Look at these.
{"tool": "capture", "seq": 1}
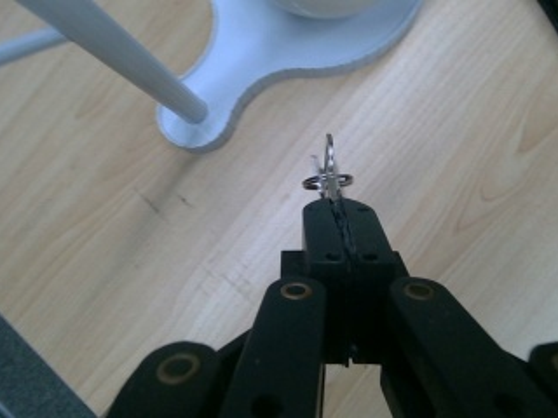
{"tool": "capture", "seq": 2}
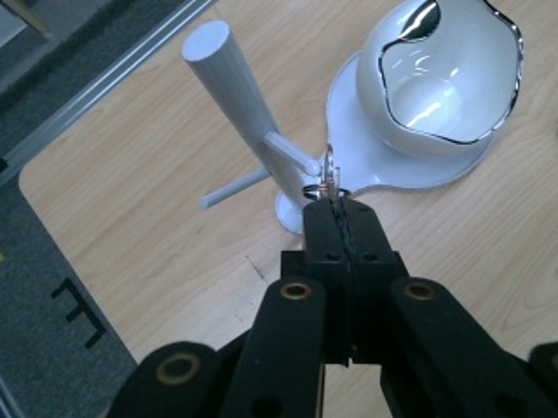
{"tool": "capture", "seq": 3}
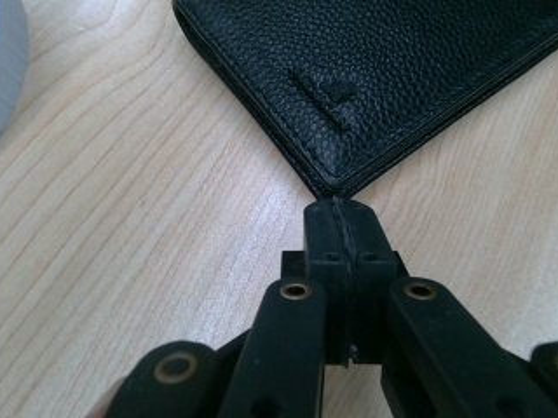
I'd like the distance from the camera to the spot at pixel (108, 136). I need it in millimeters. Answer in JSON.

{"value_mm": 134}

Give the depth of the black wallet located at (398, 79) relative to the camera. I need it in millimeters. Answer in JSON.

{"value_mm": 122}

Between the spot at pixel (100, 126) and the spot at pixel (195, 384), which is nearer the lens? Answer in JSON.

{"value": "spot at pixel (195, 384)"}

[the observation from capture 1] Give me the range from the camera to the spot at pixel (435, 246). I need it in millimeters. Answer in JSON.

{"value_mm": 260}

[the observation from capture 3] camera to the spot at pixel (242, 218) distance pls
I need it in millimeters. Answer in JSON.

{"value_mm": 122}

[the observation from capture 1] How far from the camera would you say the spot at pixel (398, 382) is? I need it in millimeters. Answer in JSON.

{"value_mm": 70}

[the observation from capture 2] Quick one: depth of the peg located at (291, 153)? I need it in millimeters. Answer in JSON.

{"value_mm": 172}

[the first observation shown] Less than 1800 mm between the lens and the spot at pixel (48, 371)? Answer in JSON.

{"value": true}

